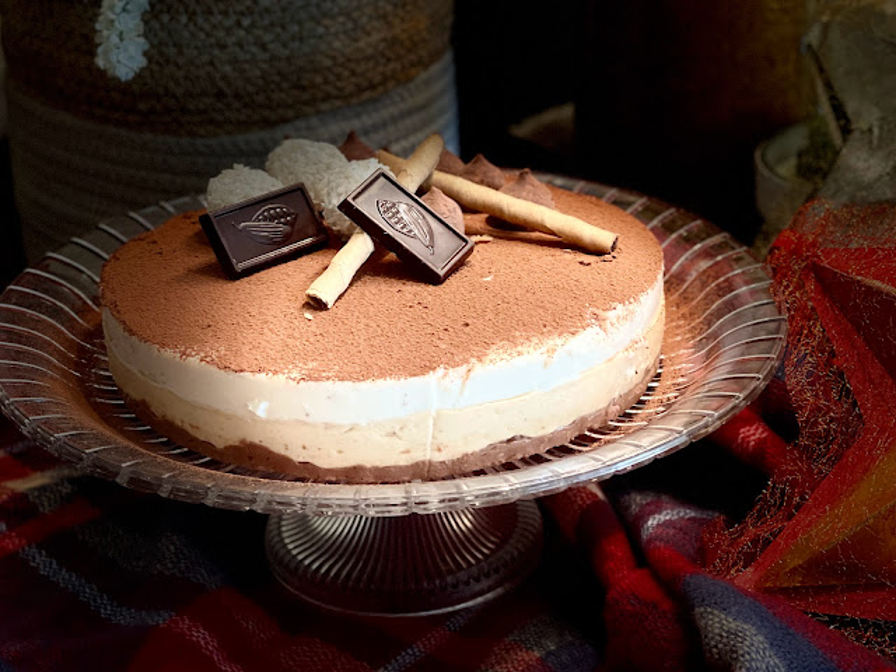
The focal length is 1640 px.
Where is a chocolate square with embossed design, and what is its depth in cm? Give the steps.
Position in the image: (406, 227)
Edges: (356, 189), (459, 265)
Size in pixels = sqrt((459 - 356)^2 + (265 - 189)^2) = 128 px
True size ≈ 5.2 cm
Depth = focal length * true size / size in pixels = 1640 * 5.2 / 128 = 66.6 cm
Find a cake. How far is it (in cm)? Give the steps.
Position in the image: (387, 350)
Edges: (109, 363), (660, 338)
Size in pixels = sqrt((660 - 109)^2 + (363 - 338)^2) = 552 px
True size ≈ 21.7 cm
Depth = focal length * true size / size in pixels = 1640 * 21.7 / 552 = 64.5 cm
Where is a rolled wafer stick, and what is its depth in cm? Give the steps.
Position in the image: (517, 209)
Edges: (377, 156), (615, 245)
Size in pixels = sqrt((615 - 377)^2 + (245 - 156)^2) = 254 px
True size ≈ 11.1 cm
Depth = focal length * true size / size in pixels = 1640 * 11.1 / 254 = 71.7 cm
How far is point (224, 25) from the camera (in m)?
0.82
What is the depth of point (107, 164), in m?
0.88
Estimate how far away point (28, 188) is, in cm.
94.0
